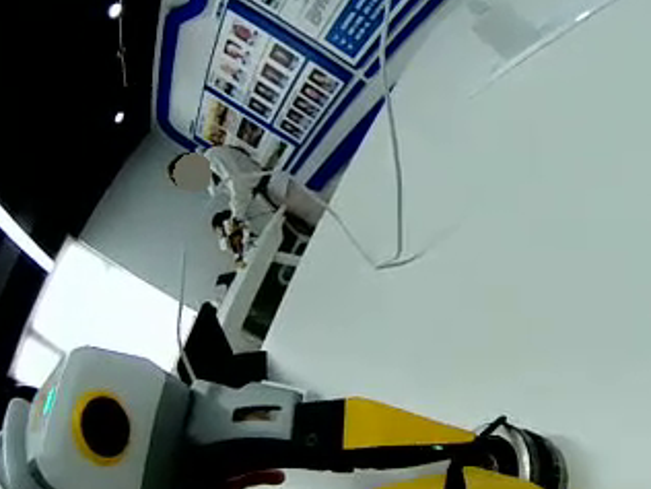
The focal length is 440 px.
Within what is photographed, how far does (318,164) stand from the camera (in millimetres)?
3865

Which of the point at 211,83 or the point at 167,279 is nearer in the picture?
the point at 211,83

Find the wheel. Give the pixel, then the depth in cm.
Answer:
(520, 459), 11.0 cm

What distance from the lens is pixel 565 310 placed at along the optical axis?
15.1 cm

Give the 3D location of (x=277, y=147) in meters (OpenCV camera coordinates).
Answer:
(-0.464, -0.861, 3.881)

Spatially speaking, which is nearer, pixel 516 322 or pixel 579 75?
pixel 516 322

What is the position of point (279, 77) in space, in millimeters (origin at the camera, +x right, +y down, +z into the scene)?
(-401, -1225, 3098)

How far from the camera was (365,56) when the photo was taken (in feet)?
8.581

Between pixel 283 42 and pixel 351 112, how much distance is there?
742 mm

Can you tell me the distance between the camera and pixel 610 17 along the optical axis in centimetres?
23.8

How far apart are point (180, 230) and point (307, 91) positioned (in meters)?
2.162

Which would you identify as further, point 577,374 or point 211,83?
point 211,83

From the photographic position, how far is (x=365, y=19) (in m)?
2.366

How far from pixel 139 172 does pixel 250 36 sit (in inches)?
90.08

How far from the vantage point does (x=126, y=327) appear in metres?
4.084

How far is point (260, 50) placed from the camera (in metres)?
2.924

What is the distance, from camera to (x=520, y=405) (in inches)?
5.80

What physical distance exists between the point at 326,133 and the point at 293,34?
95.6cm
